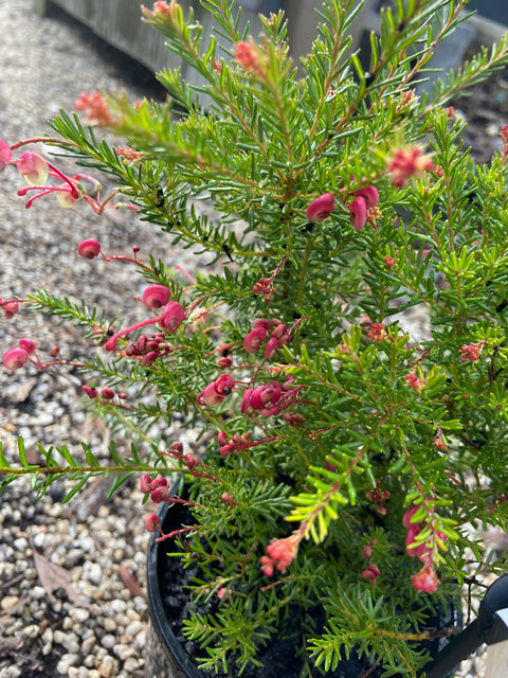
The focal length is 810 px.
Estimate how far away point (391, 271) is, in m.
0.443
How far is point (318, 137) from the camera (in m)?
0.401
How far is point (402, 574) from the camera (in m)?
0.537
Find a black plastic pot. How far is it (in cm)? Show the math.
Location: (175, 650)
Opposite edges: (149, 604), (435, 655)
Apparent span = sqrt((435 - 149)**2 + (655 - 604)**2) = 291 px
Real span ~ 19.5 cm
Depth = focal length * real span / apparent span = 810 * 19.5 / 291 = 54.3 cm
